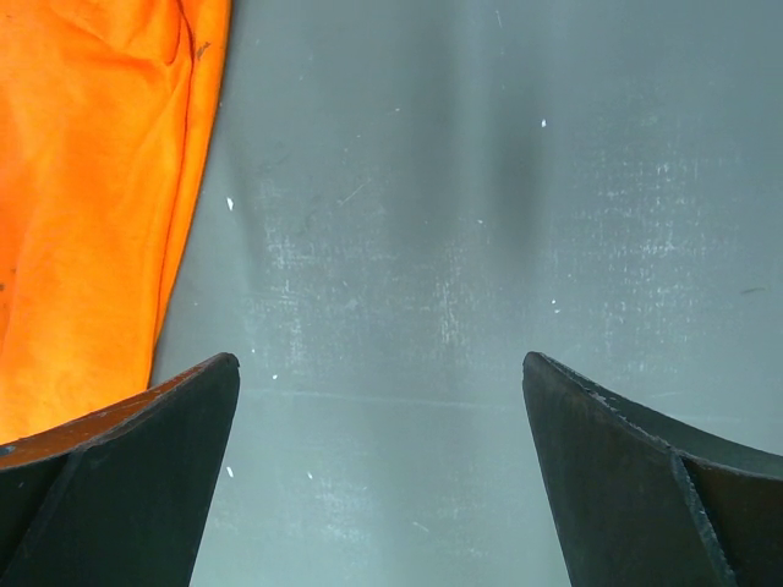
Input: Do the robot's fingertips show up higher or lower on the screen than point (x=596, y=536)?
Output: higher
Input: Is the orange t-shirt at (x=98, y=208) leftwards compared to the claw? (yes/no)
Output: yes
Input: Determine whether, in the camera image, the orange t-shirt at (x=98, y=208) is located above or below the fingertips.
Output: above
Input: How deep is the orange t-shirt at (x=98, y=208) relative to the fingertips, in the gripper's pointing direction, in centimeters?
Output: 13.2 centimeters
